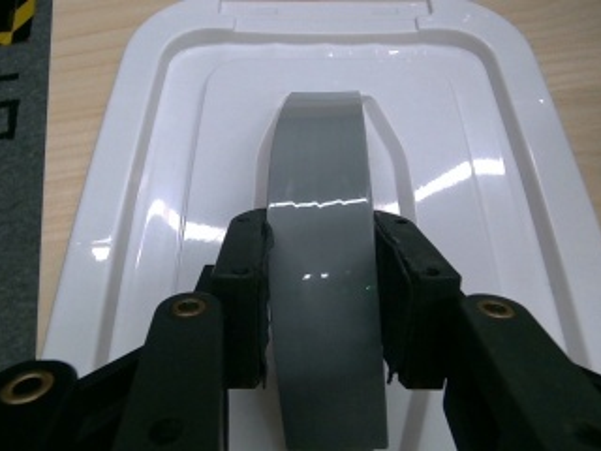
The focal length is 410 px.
* **sensor-to-spot at [19, 209] distance:** 82.0cm
* **estimated depth of the spot at [243, 164]:** 15.6cm
* **viewer distance to the spot at [504, 203]:** 15.1cm
* **measured depth of the spot at [446, 316]:** 7.6cm
* **depth reading for the spot at [25, 61]:** 99.0cm
* **sensor-to-spot at [70, 220] distance:** 14.5cm
* **the spot at [331, 151] z-depth:** 10.4cm
